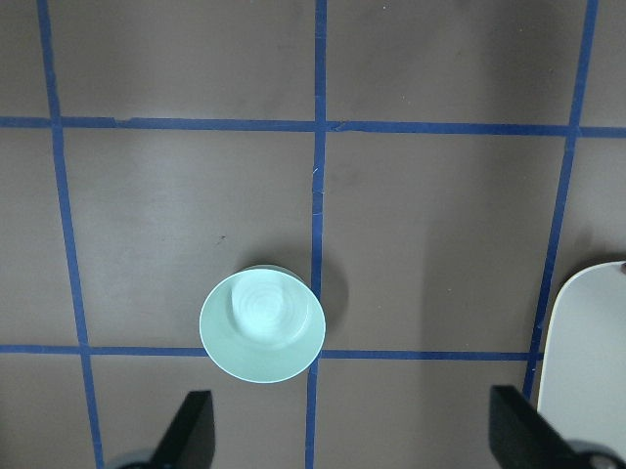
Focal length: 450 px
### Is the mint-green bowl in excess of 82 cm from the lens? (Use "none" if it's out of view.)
nope

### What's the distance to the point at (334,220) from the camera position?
It's about 44.3 cm away.

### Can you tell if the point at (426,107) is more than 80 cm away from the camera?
nope

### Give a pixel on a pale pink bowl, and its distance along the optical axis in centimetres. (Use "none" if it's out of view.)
none

